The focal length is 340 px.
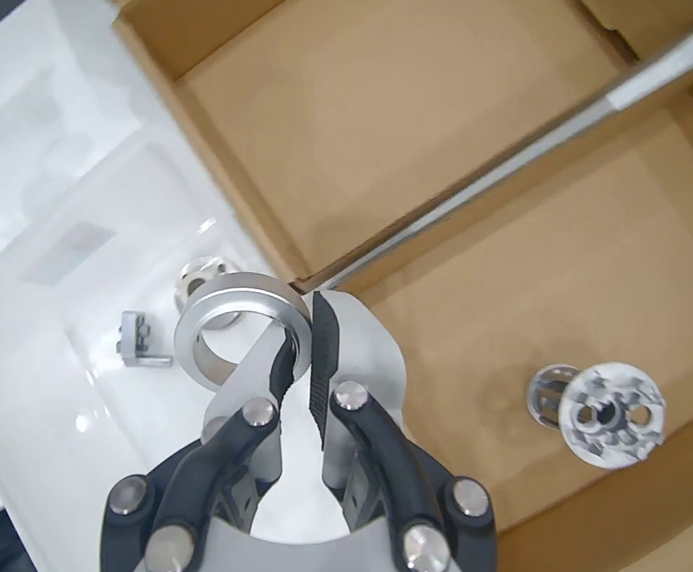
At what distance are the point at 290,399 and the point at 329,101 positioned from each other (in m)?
0.228

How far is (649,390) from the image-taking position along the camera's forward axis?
0.186 meters

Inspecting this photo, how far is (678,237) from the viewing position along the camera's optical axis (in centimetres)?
25.0

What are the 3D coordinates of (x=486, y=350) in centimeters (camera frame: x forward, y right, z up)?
(25.0, 9.9, -4.8)

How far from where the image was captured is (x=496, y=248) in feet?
0.830

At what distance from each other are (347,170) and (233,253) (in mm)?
107

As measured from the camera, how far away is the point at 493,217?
254 mm

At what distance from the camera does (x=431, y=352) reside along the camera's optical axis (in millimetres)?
251

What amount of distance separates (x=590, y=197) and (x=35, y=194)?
44.5 cm

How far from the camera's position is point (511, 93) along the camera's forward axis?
25.8cm

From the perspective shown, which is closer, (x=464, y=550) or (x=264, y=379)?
(x=464, y=550)

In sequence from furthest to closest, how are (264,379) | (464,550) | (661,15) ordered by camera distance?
(661,15) > (264,379) > (464,550)

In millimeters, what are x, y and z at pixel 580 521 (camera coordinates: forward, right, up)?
(223, 154, -155)

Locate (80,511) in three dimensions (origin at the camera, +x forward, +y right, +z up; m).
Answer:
(0.251, -0.220, -0.187)

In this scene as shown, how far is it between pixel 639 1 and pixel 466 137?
13.0 centimetres

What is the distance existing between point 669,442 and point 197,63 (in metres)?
0.451

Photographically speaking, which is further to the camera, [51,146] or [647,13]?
[51,146]

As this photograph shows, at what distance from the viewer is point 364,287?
24.4cm

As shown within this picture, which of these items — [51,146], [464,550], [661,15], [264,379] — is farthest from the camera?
[51,146]

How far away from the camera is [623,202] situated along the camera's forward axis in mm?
252

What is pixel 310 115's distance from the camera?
0.861ft

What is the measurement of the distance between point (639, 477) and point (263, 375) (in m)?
0.283
